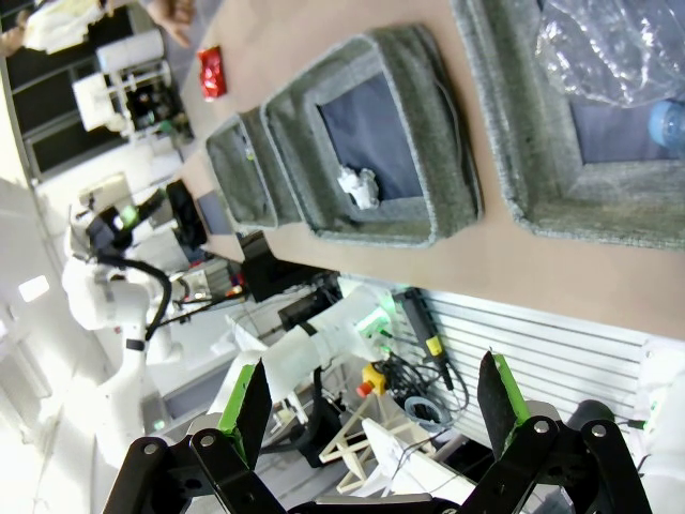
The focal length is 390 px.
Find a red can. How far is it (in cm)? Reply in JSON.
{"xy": [211, 72], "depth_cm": 76.9}
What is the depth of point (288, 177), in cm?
56.9
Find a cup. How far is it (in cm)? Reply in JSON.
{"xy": [610, 48], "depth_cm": 20.3}
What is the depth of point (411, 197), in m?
0.48
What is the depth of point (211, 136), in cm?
78.8
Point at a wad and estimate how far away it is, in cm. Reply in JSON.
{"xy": [359, 185], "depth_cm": 52.8}
